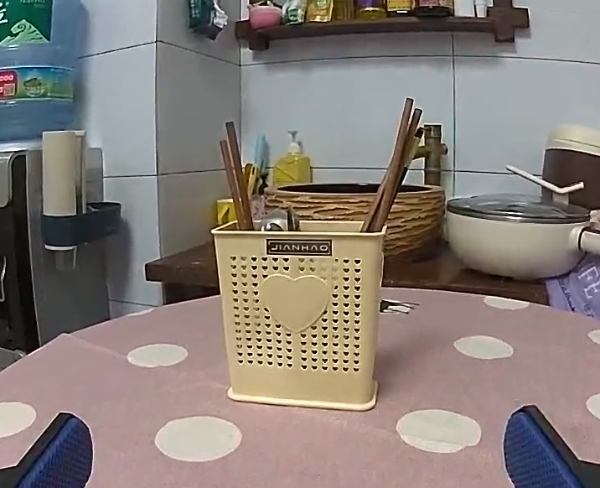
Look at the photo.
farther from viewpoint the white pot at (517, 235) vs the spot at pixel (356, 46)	The spot at pixel (356, 46).
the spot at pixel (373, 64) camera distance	1282 mm.
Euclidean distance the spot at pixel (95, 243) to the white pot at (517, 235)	892 mm.
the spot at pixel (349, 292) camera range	406 mm.
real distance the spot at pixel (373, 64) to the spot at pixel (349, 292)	1024 mm.
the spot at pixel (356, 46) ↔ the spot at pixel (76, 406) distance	1149 mm.
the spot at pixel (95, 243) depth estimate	1126 mm.
